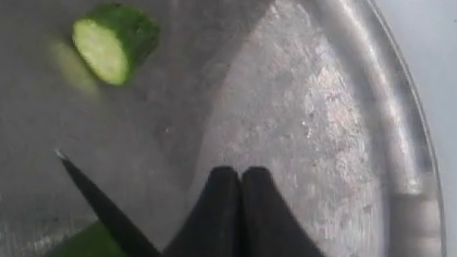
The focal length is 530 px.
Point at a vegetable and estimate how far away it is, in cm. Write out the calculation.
Pixel: (115, 38)
Edges: (88, 64), (141, 10)
Apparent span = √((141 - 88)² + (64 - 10)²) = 76 px
True span ≈ 2.4 cm
Depth = focal length · true span / apparent span = 530 · 2.4 / 76 = 16.7 cm
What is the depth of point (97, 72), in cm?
17.4
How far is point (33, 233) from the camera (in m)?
0.154
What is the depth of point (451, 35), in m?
0.321
